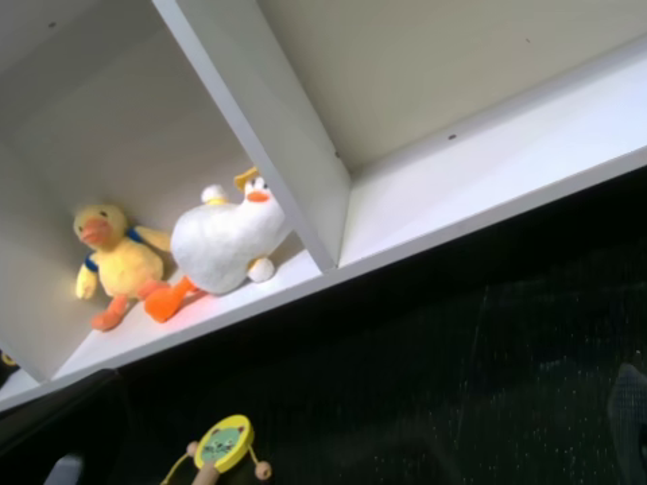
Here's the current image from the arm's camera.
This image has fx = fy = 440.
What is the distance between the camera and the spot at 479,337?
(A) 150.0 centimetres
(B) 32.2 centimetres
(C) 323.8 centimetres
(D) 69.5 centimetres
=> B
Find the distance between the spot at 41,88 and the camera.
(A) 72.5 centimetres
(B) 28.5 centimetres
(C) 45.5 centimetres
(D) 17.9 centimetres
=> C
How far into the scene is the rattle drum seen at 224,445, counting from the camera?
(A) 18.9 centimetres
(B) 35.3 centimetres
=> B
Identify the one closer to the camera: the spot at 348,301 or the spot at 340,354.
(A) the spot at 340,354
(B) the spot at 348,301
=> A
